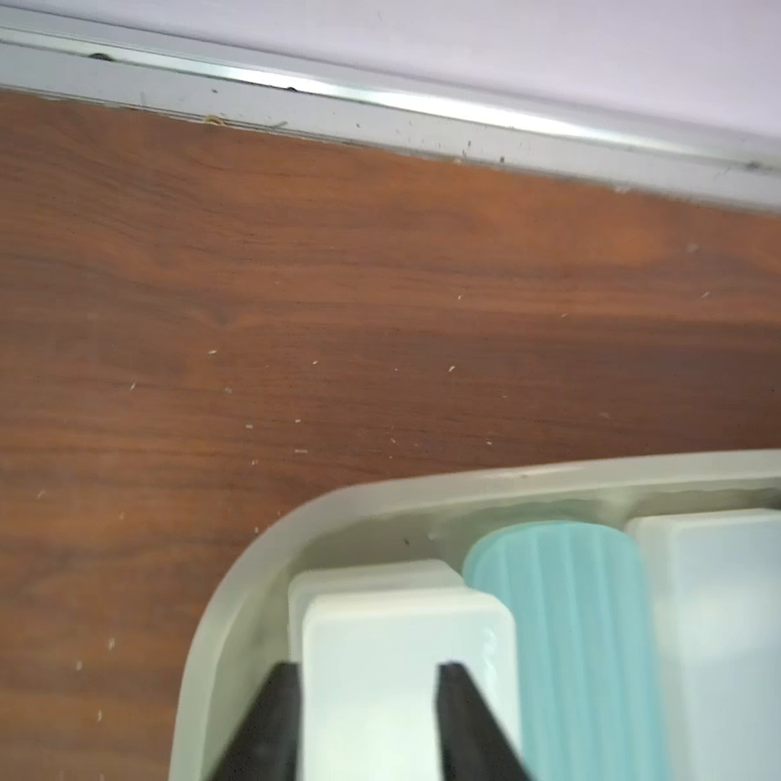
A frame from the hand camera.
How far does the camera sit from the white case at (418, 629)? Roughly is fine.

145 millimeters

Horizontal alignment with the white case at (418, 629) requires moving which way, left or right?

right

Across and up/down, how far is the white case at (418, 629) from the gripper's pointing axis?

17 millimeters to the right, 37 millimeters down

